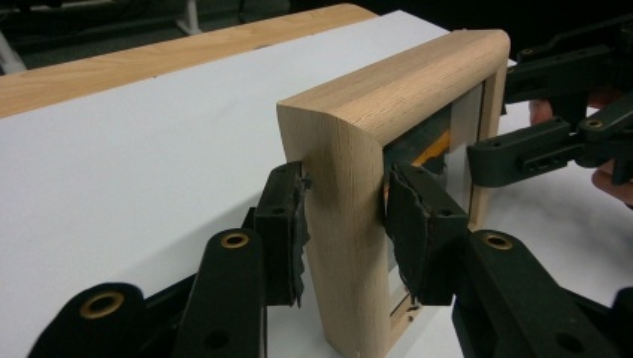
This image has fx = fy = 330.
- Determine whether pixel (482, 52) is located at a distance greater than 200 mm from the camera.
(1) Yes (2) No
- (2)
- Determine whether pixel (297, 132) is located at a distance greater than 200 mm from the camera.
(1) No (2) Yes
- (1)
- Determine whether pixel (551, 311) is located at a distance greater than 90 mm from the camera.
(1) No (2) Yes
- (1)
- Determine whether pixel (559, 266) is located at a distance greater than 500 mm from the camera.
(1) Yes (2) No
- (2)
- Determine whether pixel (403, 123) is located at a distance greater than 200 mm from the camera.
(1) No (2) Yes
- (1)
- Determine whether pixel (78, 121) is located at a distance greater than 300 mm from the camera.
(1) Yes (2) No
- (2)
